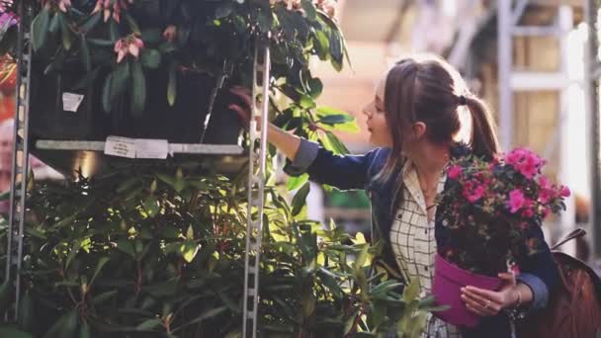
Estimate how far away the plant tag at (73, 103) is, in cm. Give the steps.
Edge pixels: (61, 98), (83, 98)
Actual size: about 5.0 cm
Size in pixels = 83 - 61 = 22 px
Focal length: about 920 px
Distance = focal length * actual size / size in pixels = 920 * 5.0 / 22 = 209.1 cm
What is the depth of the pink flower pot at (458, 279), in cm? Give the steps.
Edge pixels: (434, 261), (501, 286)
Actual size: about 16.9 cm
Size in pixels = sqrt((501 - 434)^2 + (286 - 261)^2) = 72 px
Distance = focal length * actual size / size in pixels = 920 * 16.9 / 72 = 215.9 cm
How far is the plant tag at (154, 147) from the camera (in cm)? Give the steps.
Edge pixels: (135, 148), (168, 149)
Actual size: about 7.5 cm
Size in pixels = sqrt((168 - 135)^2 + (149 - 148)^2) = 33 px
Distance = focal length * actual size / size in pixels = 920 * 7.5 / 33 = 209.1 cm
